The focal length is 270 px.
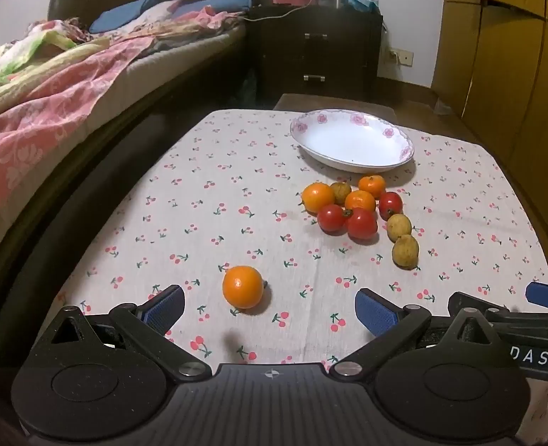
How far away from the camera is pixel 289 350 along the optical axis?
186mm

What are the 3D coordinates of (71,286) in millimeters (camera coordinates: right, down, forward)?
(-211, 64, 211)

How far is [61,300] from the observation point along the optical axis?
0.198 metres

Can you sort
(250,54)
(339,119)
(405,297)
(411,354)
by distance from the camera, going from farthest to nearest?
(250,54) > (339,119) > (405,297) > (411,354)

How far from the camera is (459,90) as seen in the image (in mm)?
933

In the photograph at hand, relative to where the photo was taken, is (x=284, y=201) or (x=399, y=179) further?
(x=399, y=179)

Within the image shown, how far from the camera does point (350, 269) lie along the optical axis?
238mm

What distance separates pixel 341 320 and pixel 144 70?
44.6 centimetres

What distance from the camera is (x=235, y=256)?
24.9 cm

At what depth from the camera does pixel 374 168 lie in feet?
0.987

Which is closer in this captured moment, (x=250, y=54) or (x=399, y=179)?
(x=399, y=179)

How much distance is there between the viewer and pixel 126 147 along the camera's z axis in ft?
1.103

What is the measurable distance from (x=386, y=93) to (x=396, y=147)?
1.269 metres

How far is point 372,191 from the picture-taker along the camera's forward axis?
0.970 feet

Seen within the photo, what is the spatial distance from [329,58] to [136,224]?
105.0 centimetres

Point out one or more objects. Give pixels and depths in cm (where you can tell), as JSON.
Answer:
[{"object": "cherry-print tablecloth", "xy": [208, 217], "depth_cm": 28.4}, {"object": "empty white floral plate", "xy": [396, 139], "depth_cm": 37.4}, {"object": "lone orange", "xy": [242, 286], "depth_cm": 19.5}, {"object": "bed", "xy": [59, 79]}]

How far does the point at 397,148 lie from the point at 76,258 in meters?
0.461

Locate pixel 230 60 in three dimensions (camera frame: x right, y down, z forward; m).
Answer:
(-0.145, -0.543, 0.758)
